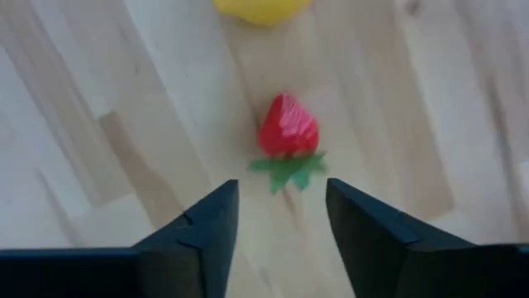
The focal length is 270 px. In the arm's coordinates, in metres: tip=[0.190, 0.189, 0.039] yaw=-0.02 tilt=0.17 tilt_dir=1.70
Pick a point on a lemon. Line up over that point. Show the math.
Lemon: at (263, 15)
Spot straight below the gripper: (283, 163)
Gap right in the image ≈ -0.010 m
Gap up in the image ≈ 0.074 m
Image right, in the arm's axes = (cos(yaw), sin(yaw)) = (cos(-0.02), sin(-0.02)) = (1.000, -0.020)
Image up, in the arm's axes = (-sin(yaw), cos(yaw)) = (0.020, 1.000)
Move = gap right × image right + gap up × image up = -0.010 × (1.000, -0.020) + 0.074 × (0.020, 1.000) = (-0.009, 0.074) m
Target = tip + move = (0.190, 0.189) + (-0.009, 0.074) = (0.181, 0.263) m
Length of the move = √((-0.009)² + 0.074²) = 0.075 m
Lined up already (within 0.02 m)? 0.075 ≥ 0.02, so no
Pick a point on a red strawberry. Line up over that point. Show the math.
Red strawberry: at (289, 132)
Spot straight below the gripper: (283, 163)
Gap right in the image ≈ 0.002 m
Gap up in the image ≈ 0.021 m
Image right, in the arm's axes = (cos(yaw), sin(yaw)) = (cos(-0.02), sin(-0.02)) = (1.000, -0.020)
Image up, in the arm's axes = (-sin(yaw), cos(yaw)) = (0.020, 1.000)
Move = gap right × image right + gap up × image up = 0.002 × (1.000, -0.020) + 0.021 × (0.020, 1.000) = (0.002, 0.021) m
Target = tip + move = (0.190, 0.189) + (0.002, 0.021) = (0.192, 0.210) m
Length of the move = √(0.002² + 0.021²) = 0.021 m
Lined up already (within 0.02 m)? 0.021 ≥ 0.02, so no
